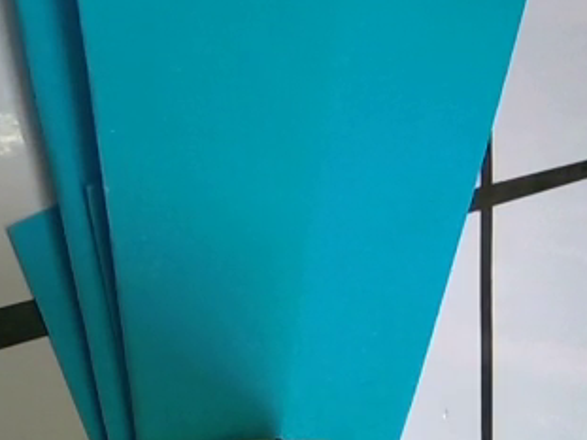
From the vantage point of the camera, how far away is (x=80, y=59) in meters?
0.072

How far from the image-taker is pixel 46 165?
0.071 metres

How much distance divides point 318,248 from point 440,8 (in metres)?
0.043

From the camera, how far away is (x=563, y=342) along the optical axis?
0.159m

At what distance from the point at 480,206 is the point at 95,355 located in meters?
0.077

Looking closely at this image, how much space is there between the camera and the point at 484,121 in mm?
124

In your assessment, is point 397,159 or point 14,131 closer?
point 14,131

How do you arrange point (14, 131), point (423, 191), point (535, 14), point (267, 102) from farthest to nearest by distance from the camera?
1. point (535, 14)
2. point (423, 191)
3. point (267, 102)
4. point (14, 131)

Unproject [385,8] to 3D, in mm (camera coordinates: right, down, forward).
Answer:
(13, -29, 104)

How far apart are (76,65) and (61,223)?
0.62 inches

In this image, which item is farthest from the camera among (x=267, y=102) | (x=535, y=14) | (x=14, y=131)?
(x=535, y=14)

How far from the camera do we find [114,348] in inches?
3.09

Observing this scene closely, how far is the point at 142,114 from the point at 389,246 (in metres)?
0.046

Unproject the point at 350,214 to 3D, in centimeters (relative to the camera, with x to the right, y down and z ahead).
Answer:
(0.8, -0.1, 10.2)

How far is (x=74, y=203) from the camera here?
0.073 m

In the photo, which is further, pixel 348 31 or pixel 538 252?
pixel 538 252

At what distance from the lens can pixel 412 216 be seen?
112 millimetres

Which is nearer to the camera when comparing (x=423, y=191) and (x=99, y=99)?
(x=99, y=99)

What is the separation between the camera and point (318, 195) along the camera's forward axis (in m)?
0.097

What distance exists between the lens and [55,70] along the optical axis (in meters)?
0.071

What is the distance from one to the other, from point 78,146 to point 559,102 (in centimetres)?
10.6

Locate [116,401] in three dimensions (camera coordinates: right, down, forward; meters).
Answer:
(-0.019, 0.019, 0.079)
